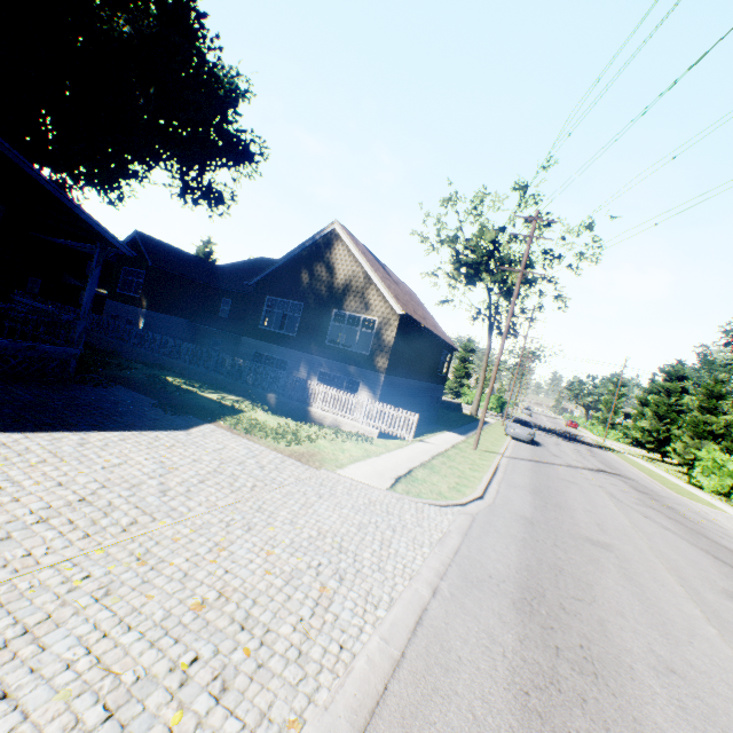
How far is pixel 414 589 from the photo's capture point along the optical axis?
5.23 meters

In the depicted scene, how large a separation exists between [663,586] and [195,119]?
3856cm

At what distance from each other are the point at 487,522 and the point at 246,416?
8.68 m

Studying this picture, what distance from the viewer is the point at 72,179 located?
107ft

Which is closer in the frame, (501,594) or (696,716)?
(696,716)

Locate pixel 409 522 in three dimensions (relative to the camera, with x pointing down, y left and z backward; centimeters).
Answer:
(317, -87, -743)

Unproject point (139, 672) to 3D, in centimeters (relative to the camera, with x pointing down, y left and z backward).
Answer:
(252, 187, -301)

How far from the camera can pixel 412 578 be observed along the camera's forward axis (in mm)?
5484

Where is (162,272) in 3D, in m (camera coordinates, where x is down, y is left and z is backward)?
(-7.25, 15.68, -28.11)

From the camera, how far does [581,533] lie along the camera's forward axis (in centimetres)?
974

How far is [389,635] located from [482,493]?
7478mm

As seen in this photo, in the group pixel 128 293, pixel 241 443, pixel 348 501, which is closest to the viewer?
pixel 348 501

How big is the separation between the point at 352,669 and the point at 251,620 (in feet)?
3.74

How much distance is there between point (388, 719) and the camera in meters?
3.22

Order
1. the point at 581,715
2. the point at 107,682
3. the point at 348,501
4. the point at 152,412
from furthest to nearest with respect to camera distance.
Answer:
the point at 152,412, the point at 348,501, the point at 581,715, the point at 107,682

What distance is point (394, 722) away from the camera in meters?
3.21

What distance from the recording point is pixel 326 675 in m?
3.47

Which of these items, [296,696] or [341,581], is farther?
[341,581]

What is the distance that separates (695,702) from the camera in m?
4.43

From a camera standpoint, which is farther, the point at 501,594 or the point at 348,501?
the point at 348,501

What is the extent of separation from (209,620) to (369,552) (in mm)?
2750

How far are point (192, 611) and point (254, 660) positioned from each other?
2.87 feet

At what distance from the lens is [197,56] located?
25.5 m
